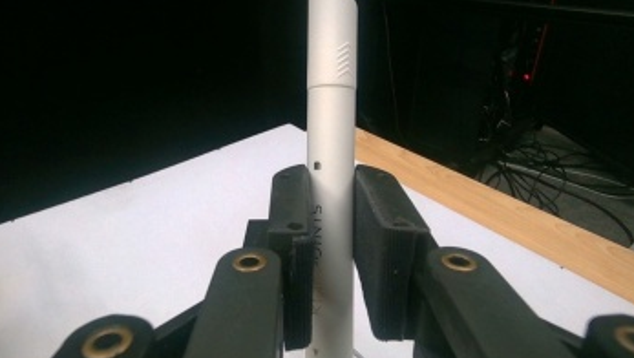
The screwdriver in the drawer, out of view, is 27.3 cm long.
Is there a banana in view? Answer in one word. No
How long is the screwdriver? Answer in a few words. 27.3 cm
The white marker pen located at 331,137 and the spot at 178,174: distance? Roughly is fine. Tell me briefly. Looks like 452mm.
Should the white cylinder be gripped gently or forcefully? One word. Gently
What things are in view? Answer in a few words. White cylinder, black gripper, table, cables
